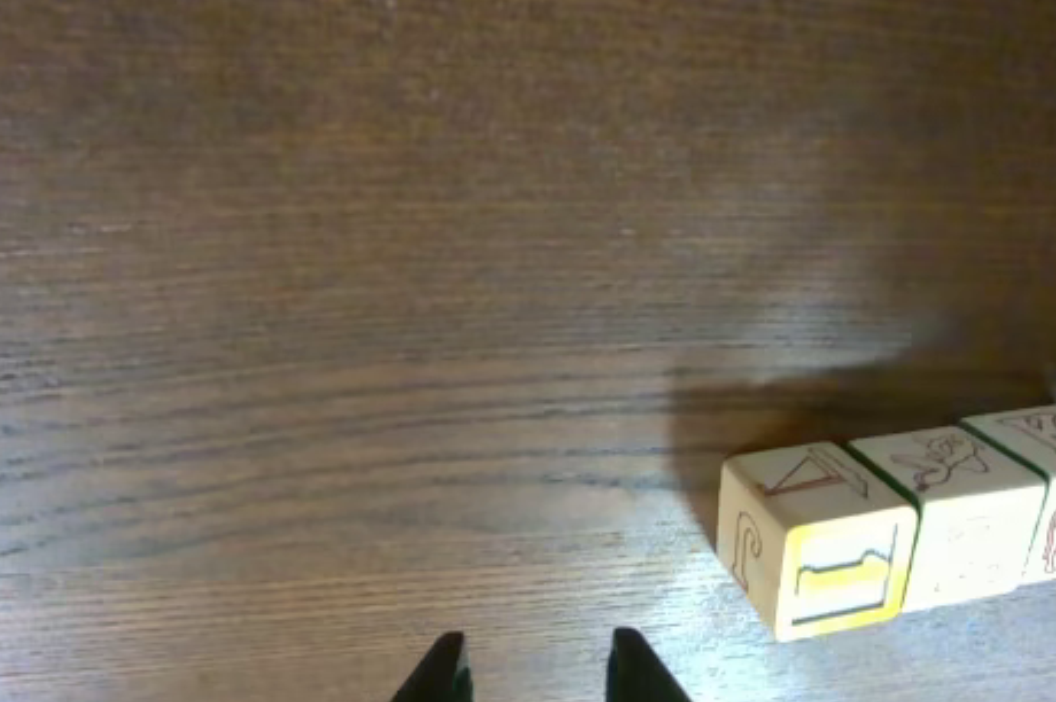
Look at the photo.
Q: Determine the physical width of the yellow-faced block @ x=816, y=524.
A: 1.7 in.
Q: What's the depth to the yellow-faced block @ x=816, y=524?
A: 5.9 in.
